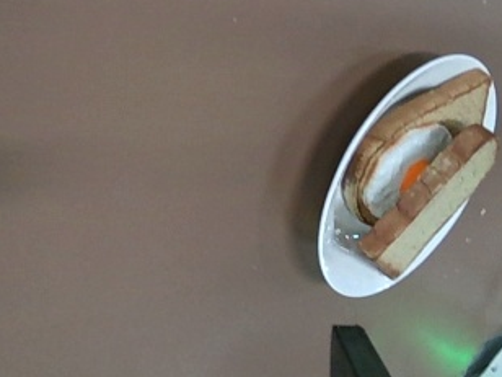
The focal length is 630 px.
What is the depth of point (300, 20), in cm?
41.3
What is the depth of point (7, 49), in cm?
30.0
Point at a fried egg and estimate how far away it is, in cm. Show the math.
Pixel: (400, 162)
Edges: (365, 203), (434, 124)
Span in pixels = sqrt((434 - 365)**2 + (203 - 124)**2) = 105 px
Real span ~ 8.0 cm
Distance from the camera = focal length * real span / span in pixels = 630 * 8.0 / 105 = 48.0 cm
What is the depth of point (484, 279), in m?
0.807
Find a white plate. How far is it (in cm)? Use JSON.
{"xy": [352, 276], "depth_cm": 52.7}
